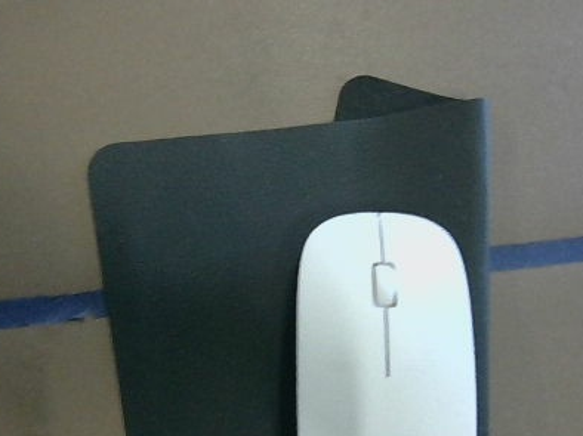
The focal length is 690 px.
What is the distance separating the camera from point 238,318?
237 millimetres

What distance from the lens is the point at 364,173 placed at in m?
0.252

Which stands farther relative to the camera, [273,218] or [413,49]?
[413,49]

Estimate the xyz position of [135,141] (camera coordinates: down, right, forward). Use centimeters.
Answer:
(-2.7, -5.5, 24.6)

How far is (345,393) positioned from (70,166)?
0.122 m

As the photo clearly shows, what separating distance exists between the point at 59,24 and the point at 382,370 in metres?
0.164

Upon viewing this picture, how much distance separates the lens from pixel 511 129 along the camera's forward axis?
267 millimetres

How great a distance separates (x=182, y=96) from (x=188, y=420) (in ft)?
0.374

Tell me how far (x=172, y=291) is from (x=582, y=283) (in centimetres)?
15.5

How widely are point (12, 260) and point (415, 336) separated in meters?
0.136

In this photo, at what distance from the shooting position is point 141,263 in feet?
0.777

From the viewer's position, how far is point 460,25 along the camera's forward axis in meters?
0.272

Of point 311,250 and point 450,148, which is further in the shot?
point 450,148

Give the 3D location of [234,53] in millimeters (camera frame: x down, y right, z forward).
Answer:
(-60, -21, 257)

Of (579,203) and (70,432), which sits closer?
(70,432)

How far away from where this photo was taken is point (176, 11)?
0.256 metres

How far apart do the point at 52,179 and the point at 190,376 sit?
0.082m

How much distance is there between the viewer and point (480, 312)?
25.0cm

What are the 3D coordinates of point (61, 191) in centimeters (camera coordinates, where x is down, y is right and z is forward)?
(-0.9, -7.9, 23.9)

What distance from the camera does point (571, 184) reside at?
267 mm

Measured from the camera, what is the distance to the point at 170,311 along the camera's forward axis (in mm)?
235
